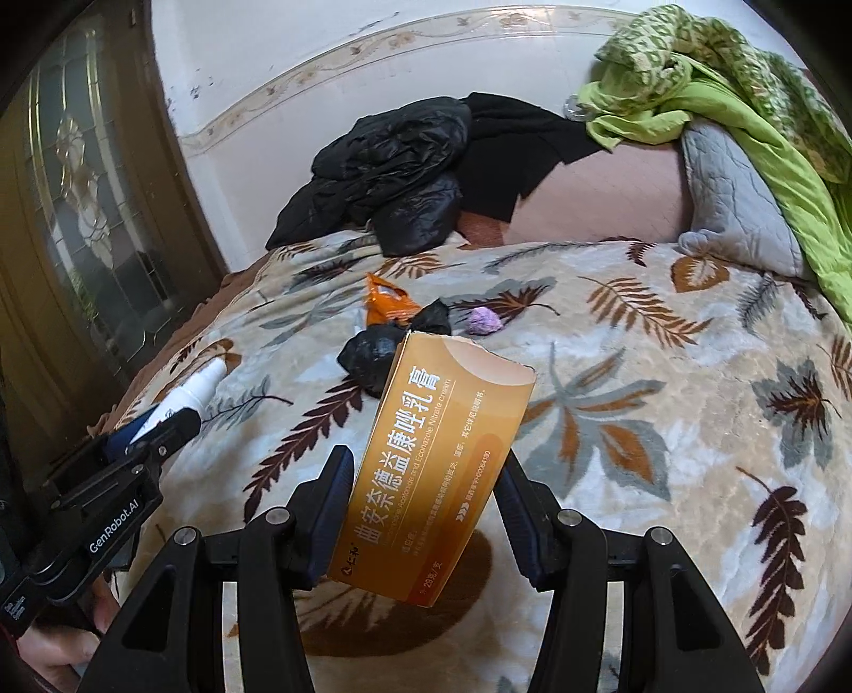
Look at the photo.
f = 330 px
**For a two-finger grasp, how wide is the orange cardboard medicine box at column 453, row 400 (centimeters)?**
4.5 cm.

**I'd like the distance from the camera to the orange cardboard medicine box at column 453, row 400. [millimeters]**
106 mm.

